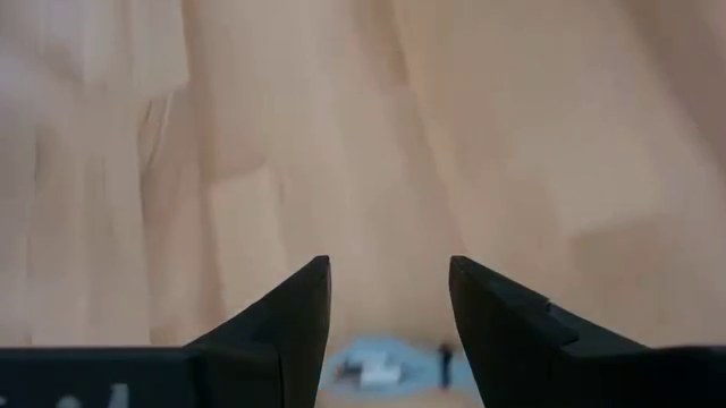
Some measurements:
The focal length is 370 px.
<question>Give an estimate of the distance between the surface at (250, 93) and the surface at (357, 280).</question>
<answer>Approx. 13.5 centimeters</answer>
<question>How far does the surface at (357, 280) lie from the point of view of this shot?</question>
<answer>Approx. 18.7 centimeters</answer>
<question>I'm trying to figure out if the surface at (250, 93) or the surface at (357, 222) is closer to the camera. Which?</question>
<answer>The surface at (357, 222)</answer>
<question>distance camera the surface at (286, 109)</question>
<answer>Approx. 22.2 centimeters</answer>
<question>what depth is the surface at (210, 389) at</question>
<answer>Approx. 3.6 centimeters</answer>
<question>How far is the surface at (644, 36) from where the picture was taken?</question>
<answer>Approx. 18.0 centimeters</answer>
<question>Please tell me the depth of the surface at (121, 49) as seen from the camera.</question>
<answer>Approx. 27.0 centimeters</answer>
